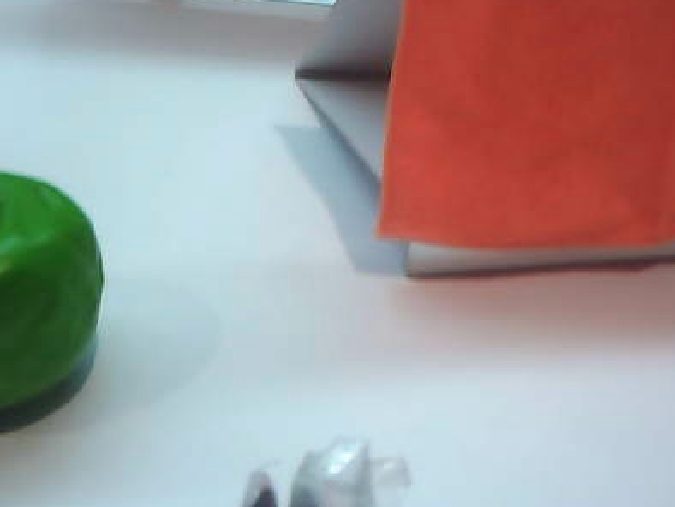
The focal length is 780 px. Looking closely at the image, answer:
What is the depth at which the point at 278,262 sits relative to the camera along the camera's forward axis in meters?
0.36

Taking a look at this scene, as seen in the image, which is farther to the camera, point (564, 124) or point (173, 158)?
point (173, 158)

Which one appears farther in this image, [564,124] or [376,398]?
[564,124]

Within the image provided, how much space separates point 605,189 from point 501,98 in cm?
7.8

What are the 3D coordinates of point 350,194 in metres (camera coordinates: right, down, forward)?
(0.007, -0.032, 0.422)

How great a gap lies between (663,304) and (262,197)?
0.21 m

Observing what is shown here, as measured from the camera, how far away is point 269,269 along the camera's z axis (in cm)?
36.0

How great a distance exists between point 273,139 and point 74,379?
207 mm

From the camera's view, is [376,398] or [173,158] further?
[173,158]

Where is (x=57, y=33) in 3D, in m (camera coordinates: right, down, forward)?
(-0.188, -0.148, 0.521)

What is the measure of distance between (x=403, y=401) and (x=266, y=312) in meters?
0.07

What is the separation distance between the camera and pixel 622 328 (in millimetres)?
365

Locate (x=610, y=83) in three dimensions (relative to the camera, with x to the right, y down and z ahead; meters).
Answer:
(0.125, -0.078, 0.351)

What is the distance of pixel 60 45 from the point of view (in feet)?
1.67

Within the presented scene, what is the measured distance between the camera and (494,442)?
299 mm

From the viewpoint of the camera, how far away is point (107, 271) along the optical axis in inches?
13.46

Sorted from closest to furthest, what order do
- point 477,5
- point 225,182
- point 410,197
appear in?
1. point 477,5
2. point 410,197
3. point 225,182

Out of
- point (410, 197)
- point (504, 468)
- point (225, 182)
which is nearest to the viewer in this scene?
point (504, 468)

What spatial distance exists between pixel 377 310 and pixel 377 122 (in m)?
0.15

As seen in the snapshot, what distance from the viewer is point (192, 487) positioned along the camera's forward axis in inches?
10.43

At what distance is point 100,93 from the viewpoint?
1.528 feet

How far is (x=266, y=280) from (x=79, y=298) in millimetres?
108

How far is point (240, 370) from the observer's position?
1.010 ft
